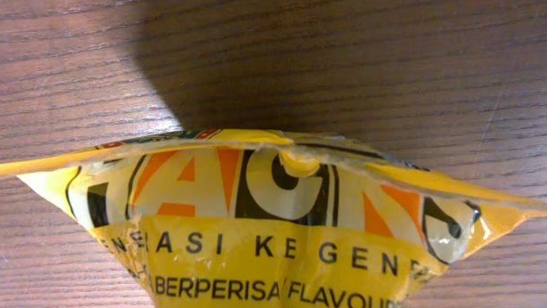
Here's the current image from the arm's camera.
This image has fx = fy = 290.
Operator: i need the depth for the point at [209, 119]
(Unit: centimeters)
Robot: 9.5 cm
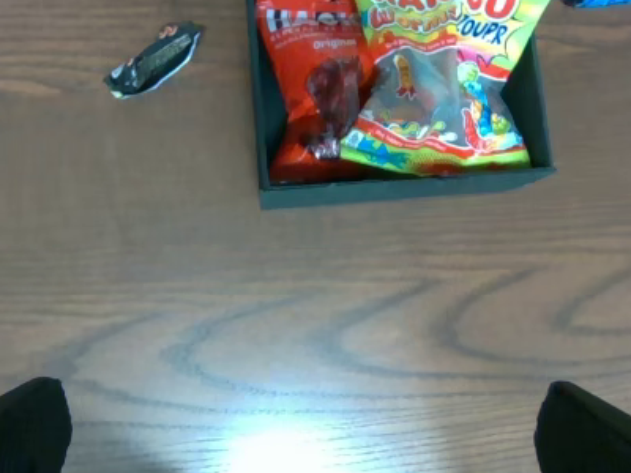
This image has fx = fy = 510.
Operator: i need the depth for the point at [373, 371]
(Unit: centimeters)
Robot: 40.2 cm
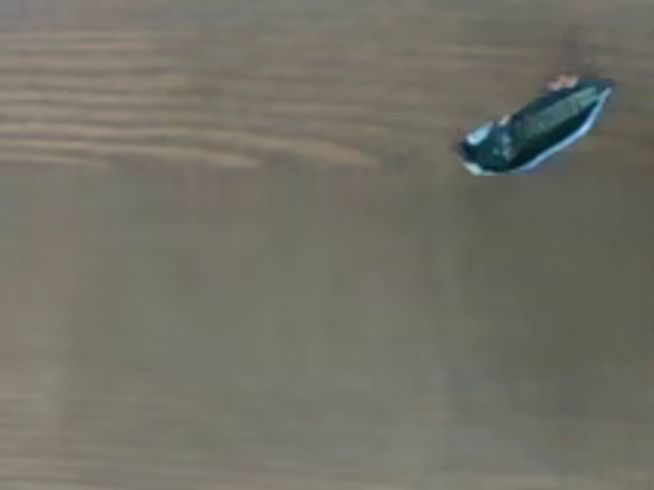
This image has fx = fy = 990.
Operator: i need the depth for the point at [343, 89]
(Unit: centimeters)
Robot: 52.8 cm
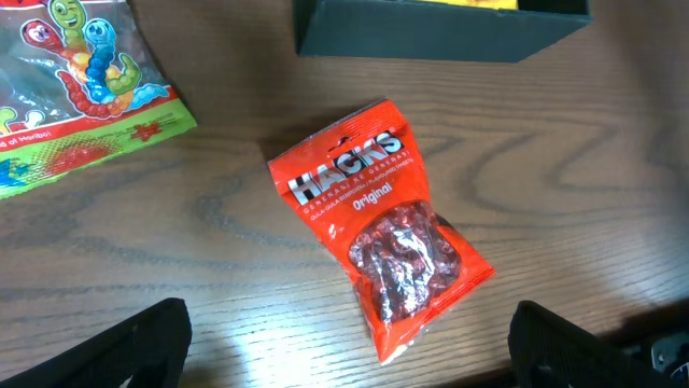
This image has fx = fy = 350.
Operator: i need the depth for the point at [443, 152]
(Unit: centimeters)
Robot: 29.5 cm
